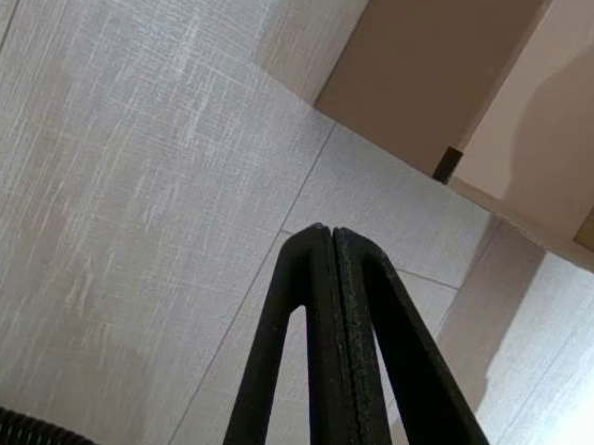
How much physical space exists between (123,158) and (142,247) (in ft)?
0.19

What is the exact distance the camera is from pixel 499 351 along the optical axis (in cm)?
65.7

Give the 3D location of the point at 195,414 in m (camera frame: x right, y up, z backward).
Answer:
(-0.076, -0.141, -0.499)

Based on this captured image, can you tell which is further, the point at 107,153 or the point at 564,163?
the point at 564,163

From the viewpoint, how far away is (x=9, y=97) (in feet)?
1.14

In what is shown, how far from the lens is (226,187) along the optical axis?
1.416 ft

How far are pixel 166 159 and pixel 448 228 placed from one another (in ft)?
0.80

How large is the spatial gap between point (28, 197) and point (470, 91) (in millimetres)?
235

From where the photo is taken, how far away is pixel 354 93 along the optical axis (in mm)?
412

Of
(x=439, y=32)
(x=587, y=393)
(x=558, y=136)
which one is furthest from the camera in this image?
(x=587, y=393)

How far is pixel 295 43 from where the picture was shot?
41.3 cm

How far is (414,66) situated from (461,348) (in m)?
0.32

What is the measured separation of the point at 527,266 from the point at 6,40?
46.2 centimetres

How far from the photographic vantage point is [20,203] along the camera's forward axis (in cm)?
37.2

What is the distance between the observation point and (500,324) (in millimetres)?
640

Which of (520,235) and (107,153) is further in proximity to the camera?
(520,235)

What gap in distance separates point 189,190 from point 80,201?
2.57 inches

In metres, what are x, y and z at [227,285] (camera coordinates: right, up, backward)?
(-0.048, -0.042, -0.464)

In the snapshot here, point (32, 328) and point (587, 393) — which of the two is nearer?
point (32, 328)

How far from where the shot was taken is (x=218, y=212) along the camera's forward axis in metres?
0.44

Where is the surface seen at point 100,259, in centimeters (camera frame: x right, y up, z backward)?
(-11.8, -2.2, -41.0)

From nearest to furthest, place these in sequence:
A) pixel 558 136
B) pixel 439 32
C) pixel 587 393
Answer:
pixel 439 32 → pixel 558 136 → pixel 587 393

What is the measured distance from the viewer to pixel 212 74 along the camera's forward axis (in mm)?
396
